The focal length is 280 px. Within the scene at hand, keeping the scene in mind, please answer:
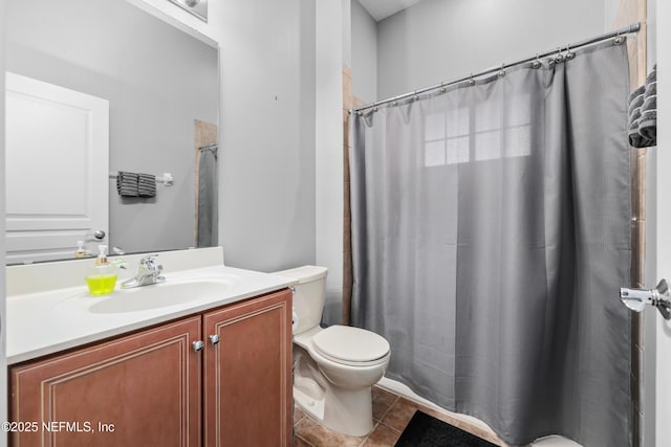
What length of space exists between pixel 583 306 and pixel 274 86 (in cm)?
200

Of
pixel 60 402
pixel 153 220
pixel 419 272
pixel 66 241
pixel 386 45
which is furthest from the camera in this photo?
pixel 386 45

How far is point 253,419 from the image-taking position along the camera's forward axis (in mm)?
987

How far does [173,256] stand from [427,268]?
4.38 ft

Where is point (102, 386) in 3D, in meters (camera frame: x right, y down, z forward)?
(-0.56, 0.39, 0.66)

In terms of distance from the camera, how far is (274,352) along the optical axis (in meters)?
1.06

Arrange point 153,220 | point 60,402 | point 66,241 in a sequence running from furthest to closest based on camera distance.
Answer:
1. point 153,220
2. point 66,241
3. point 60,402

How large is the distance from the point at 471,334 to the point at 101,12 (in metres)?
2.23

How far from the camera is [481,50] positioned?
6.28 ft

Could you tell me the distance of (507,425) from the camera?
4.29 feet

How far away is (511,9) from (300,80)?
56.5 inches

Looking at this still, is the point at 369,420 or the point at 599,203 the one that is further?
the point at 369,420

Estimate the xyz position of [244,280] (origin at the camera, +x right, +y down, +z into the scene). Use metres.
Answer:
(-0.38, 0.24, 1.17)

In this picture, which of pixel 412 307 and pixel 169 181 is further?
pixel 412 307

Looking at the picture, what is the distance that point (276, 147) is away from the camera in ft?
5.76

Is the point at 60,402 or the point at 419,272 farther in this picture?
the point at 419,272

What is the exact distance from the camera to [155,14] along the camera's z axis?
4.14 ft

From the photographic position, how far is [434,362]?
5.22 ft

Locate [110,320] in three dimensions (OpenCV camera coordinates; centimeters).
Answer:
(-58, 25, 72)

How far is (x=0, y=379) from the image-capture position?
1.27 ft

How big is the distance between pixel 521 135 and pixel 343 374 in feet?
4.62

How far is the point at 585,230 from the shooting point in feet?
3.96

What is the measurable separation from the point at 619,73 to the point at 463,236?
90 cm
